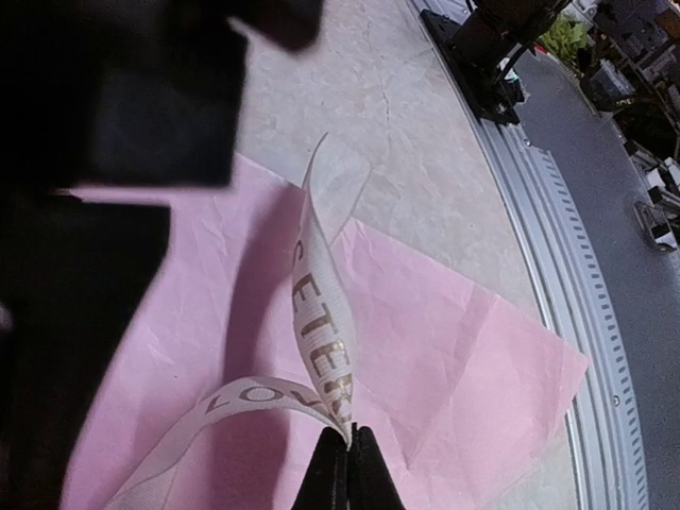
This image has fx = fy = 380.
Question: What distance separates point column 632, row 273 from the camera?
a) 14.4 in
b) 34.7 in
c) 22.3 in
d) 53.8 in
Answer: a

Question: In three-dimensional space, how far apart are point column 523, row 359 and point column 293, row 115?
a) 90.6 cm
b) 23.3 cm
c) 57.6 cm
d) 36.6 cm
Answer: b

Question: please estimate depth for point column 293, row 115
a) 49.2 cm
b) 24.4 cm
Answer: b

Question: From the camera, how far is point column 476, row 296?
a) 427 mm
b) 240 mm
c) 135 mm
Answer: b

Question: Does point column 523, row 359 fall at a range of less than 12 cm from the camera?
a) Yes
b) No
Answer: b

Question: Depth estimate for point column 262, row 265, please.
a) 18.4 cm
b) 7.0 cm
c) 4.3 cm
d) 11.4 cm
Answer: a

